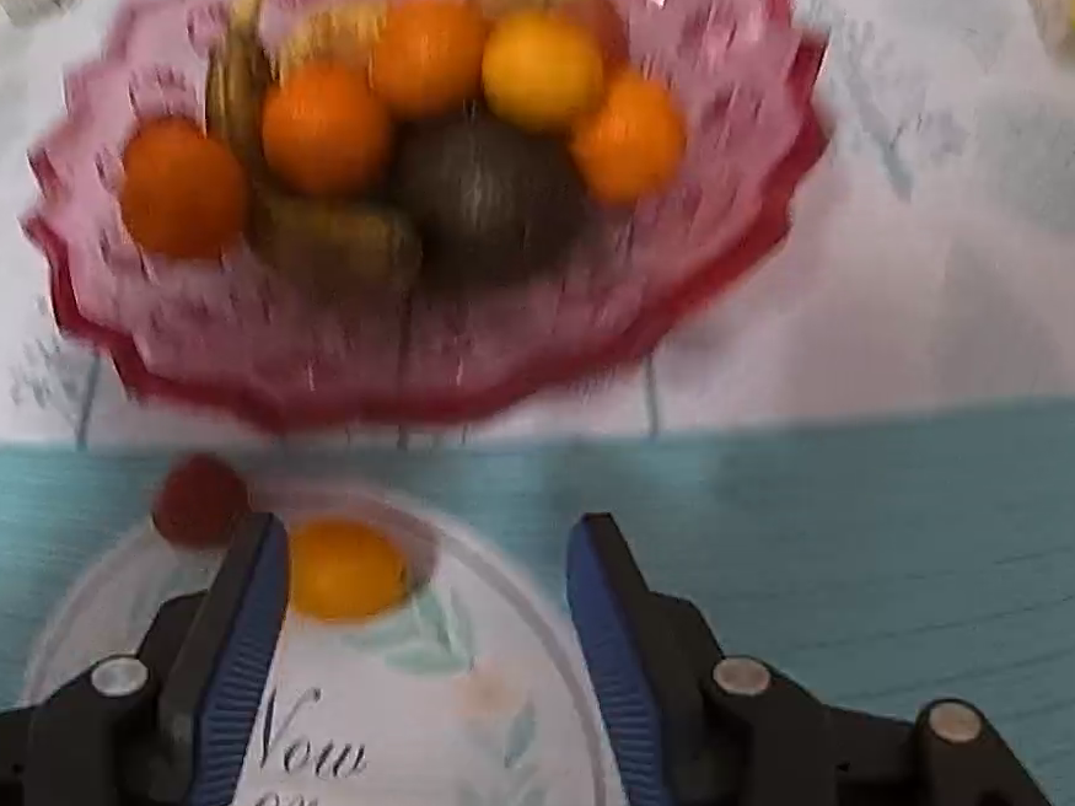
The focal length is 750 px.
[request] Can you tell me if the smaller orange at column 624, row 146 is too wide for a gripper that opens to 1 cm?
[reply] yes
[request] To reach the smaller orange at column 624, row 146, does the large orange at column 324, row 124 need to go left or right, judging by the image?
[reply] right
